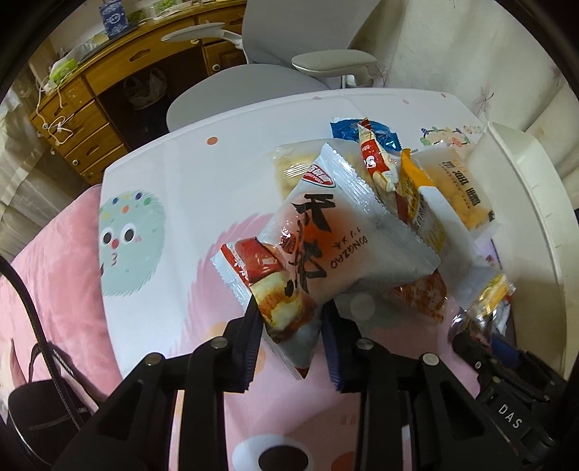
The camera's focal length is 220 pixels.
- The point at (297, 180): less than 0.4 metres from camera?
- yes
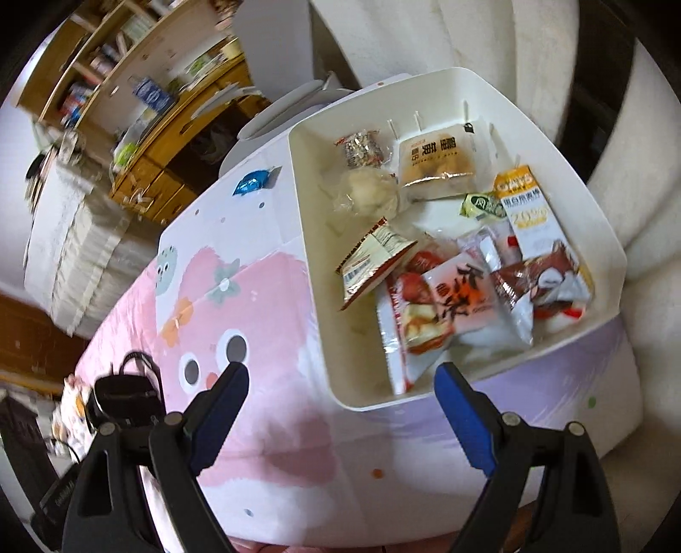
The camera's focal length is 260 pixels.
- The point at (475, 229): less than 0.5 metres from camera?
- yes
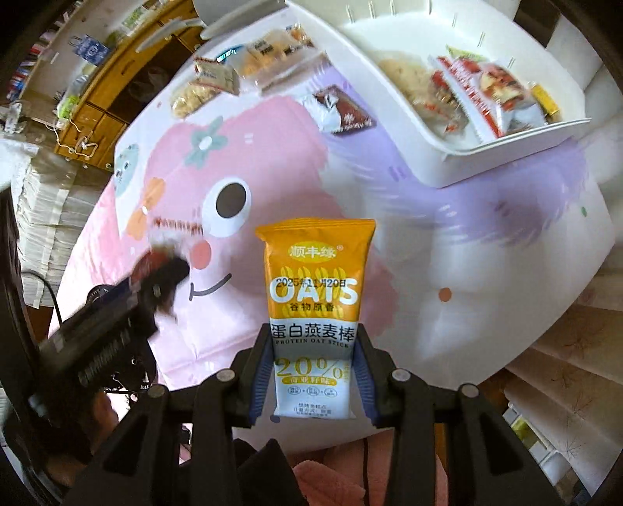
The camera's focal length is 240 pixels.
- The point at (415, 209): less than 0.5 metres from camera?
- yes
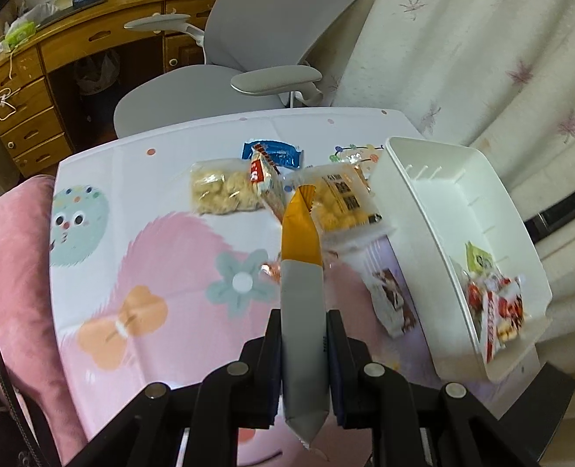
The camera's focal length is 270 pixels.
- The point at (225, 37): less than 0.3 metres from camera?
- no
